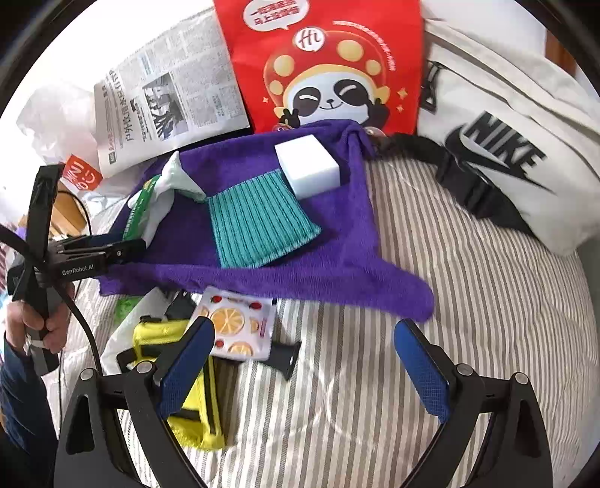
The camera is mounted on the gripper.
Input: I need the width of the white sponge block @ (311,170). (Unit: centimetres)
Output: 5.3 centimetres wide.
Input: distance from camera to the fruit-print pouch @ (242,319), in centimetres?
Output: 16.5 centimetres or so.
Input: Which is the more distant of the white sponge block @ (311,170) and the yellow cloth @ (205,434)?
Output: The white sponge block is more distant.
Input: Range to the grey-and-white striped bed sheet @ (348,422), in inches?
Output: 5.1 inches or so.
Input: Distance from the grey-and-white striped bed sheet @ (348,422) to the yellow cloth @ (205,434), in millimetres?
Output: They're about 104 millimetres apart.
